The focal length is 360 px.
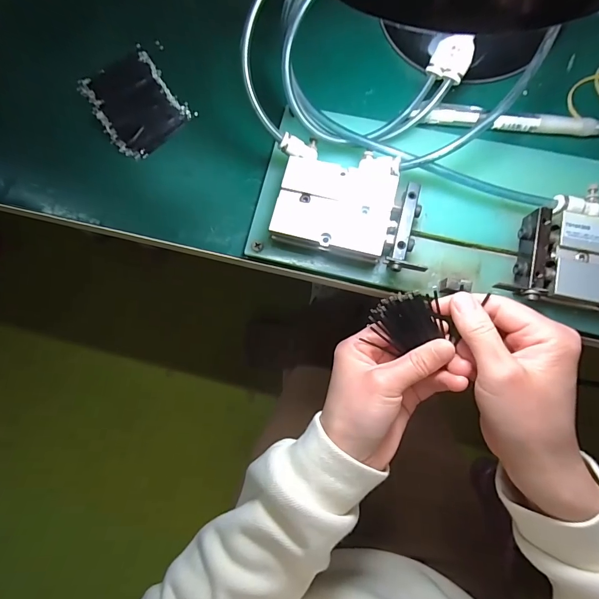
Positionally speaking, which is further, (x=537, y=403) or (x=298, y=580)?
(x=298, y=580)

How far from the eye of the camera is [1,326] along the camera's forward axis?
1080mm

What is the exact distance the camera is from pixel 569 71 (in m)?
0.272

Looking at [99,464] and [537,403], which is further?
[99,464]

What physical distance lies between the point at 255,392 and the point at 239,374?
0.069 metres

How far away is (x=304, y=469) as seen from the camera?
232 millimetres

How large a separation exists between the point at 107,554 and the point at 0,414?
0.569 metres

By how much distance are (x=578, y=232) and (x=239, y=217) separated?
22.0 cm

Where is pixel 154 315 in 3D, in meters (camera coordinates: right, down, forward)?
(-0.367, 0.040, 0.909)

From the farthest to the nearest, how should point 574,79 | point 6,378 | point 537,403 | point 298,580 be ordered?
1. point 6,378
2. point 574,79
3. point 298,580
4. point 537,403

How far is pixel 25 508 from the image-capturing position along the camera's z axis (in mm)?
1154

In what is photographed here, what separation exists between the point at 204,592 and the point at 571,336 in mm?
277

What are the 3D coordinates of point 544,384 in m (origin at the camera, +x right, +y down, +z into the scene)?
(0.133, 0.046, 0.194)

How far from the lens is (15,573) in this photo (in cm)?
107.5

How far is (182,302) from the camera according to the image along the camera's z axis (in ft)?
3.041

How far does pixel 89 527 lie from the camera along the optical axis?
1.186 meters

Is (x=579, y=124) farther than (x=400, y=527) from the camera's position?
No

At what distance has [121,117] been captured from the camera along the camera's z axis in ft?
0.900

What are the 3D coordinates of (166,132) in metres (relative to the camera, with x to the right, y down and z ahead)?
(-0.104, -0.130, 0.279)

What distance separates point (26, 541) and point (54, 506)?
0.350 feet

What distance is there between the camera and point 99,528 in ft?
3.926

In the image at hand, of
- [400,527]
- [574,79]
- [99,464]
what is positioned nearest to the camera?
[574,79]

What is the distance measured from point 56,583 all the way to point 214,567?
4.294 ft
